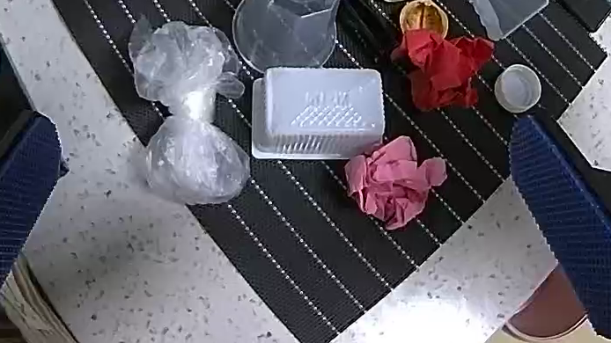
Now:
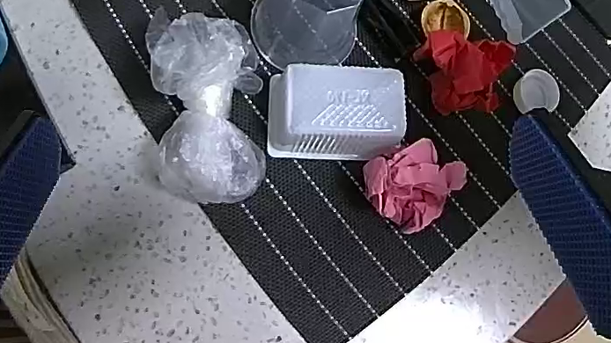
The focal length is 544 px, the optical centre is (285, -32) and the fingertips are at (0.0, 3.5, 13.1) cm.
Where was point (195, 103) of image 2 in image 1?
[179, 108]
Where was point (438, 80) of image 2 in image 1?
[417, 78]
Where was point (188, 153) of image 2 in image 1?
[173, 156]
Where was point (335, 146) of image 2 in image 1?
[317, 146]
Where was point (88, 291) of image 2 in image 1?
[84, 293]
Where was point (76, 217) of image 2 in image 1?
[69, 223]
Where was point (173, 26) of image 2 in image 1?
[155, 35]
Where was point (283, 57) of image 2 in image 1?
[265, 61]
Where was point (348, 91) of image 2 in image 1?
[325, 92]
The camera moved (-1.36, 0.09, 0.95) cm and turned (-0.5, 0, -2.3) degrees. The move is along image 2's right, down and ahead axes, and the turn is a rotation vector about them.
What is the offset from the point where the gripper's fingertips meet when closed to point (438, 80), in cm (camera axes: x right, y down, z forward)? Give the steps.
Same point in image 1: (417, 78)
Lens distortion: small
With the camera's turn undone = (417, 78) rotated by (0.5, 0, 2.3) degrees = (412, 78)
Disparity in x = 412 - 438 = -26 px
Pixels from centre = 412 - 285 = 127 px
Depth = (focal length × move right - pixels from centre × move ahead) / disparity = (544 × (-1.36) - 127 × 0.95) / (-26) = (-739.84 - 120.65) / (-26) = -860.49 / (-26) = 33.1 cm
Right of the camera ≈ 9.8 cm
Down from the camera ≈ 7.1 cm
From the fingertips = (right, down, depth) - fingertips = (9.8, 7.1, 33.1) - (0.0, 3.5, 13.1) = (9.8, 3.6, 20.0) cm
Between the fingers? no
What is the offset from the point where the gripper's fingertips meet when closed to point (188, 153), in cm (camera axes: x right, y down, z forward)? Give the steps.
Same point in image 1: (173, 156)
Lens distortion: too large to triangulate
Estimated depth ≈ 27.0 cm
Right of the camera ≈ -5.0 cm
Down from the camera ≈ 9.7 cm
From the fingertips = (right, down, depth) - fingertips = (-5.0, 9.7, 27.0) - (0.0, 3.5, 13.1) = (-5.0, 6.2, 13.9) cm
Between the fingers? no
